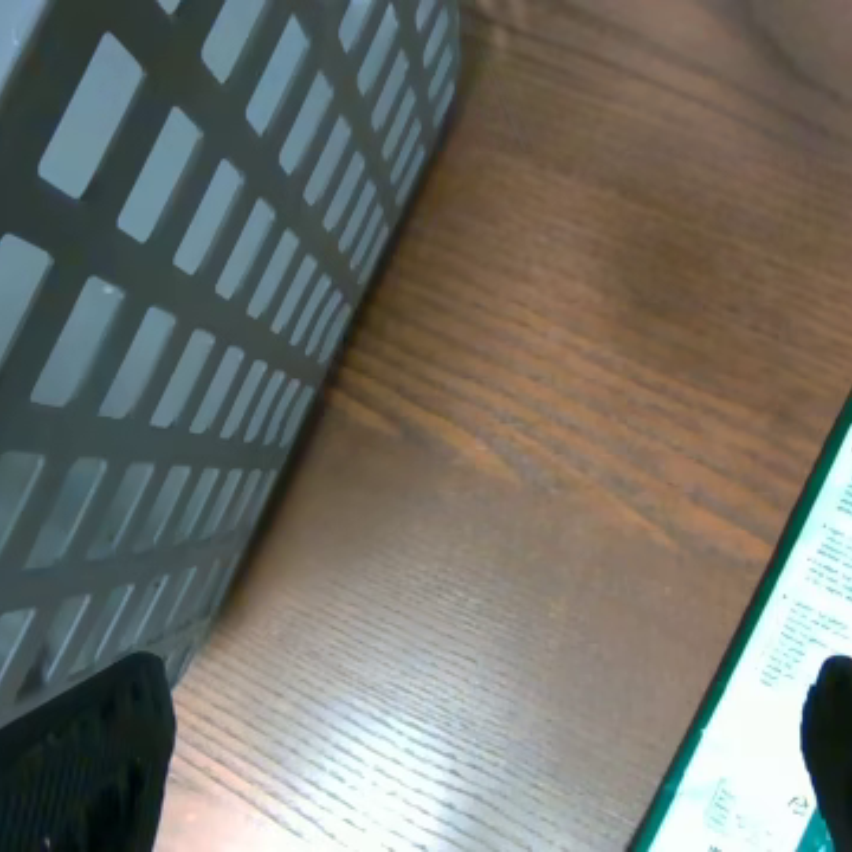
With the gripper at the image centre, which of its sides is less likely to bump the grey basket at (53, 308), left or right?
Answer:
Right.
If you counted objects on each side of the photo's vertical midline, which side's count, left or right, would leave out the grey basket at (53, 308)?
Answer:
Right.
